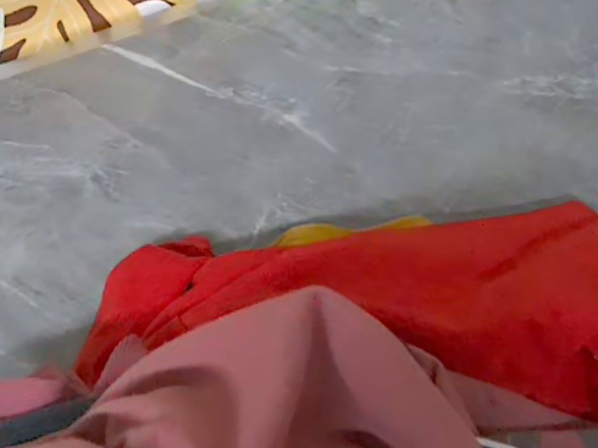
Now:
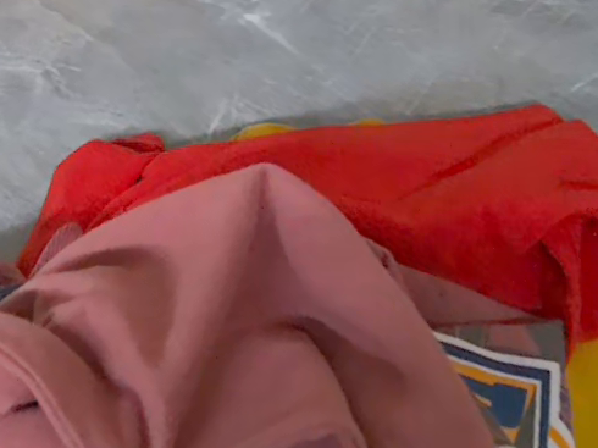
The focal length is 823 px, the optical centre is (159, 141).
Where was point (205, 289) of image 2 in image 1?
[267, 413]
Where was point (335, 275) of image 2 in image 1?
[388, 394]
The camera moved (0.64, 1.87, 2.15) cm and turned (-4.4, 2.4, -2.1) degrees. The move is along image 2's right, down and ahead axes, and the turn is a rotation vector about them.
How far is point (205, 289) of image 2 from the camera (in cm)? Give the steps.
In image 1: (267, 413)
Lens distortion: small, but non-square pixels can throw off triangulation
Estimated depth ~ 22.6 cm
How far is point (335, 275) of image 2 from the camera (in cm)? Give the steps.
In image 1: (388, 394)
Lens distortion: small, but non-square pixels can throw off triangulation
Estimated depth ~ 22.9 cm
